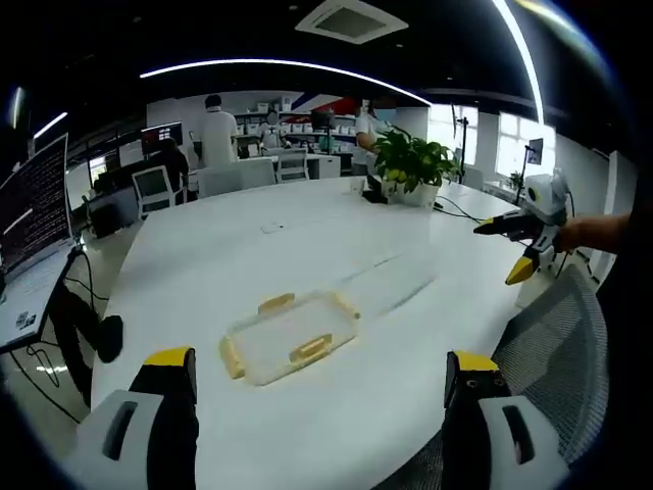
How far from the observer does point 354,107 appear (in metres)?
5.792

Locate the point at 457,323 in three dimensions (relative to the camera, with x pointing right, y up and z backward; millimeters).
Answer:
(226, -120, -300)

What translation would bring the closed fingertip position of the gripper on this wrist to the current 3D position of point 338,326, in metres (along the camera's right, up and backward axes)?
(0.024, -0.060, -0.182)

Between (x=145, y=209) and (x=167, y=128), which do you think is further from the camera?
(x=167, y=128)

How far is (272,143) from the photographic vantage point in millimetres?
4419

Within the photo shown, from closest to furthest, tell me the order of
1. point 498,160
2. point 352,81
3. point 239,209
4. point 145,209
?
1. point 239,209
2. point 145,209
3. point 498,160
4. point 352,81

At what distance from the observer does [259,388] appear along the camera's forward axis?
213mm

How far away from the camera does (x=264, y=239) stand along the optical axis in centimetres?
55.4

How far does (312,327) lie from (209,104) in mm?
2865

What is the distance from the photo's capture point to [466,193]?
1.293m

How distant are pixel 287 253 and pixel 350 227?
229 mm

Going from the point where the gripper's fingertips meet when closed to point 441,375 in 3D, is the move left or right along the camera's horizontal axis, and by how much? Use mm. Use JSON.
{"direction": "right", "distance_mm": 159}

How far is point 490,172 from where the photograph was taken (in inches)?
145.60

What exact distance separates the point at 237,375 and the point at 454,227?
0.777 metres

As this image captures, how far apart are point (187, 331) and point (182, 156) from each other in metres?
2.771

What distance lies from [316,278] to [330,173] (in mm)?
3276

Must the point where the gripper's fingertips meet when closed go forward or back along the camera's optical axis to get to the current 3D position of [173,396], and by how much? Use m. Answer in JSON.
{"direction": "back", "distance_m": 0.069}

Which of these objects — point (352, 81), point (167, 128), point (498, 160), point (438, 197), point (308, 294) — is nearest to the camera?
point (308, 294)

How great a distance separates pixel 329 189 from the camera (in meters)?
1.063

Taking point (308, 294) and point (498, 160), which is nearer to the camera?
point (308, 294)

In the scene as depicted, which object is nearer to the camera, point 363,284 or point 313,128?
point 363,284

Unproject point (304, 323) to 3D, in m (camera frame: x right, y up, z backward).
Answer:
(-0.028, -0.107, -0.312)

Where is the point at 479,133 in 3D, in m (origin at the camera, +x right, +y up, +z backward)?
(3.823, 2.908, -3.671)

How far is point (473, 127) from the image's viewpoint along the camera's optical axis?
3750 mm

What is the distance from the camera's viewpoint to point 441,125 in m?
4.592

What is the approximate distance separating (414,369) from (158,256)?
2.058 feet

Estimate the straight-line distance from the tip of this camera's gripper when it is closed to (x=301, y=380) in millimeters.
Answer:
150
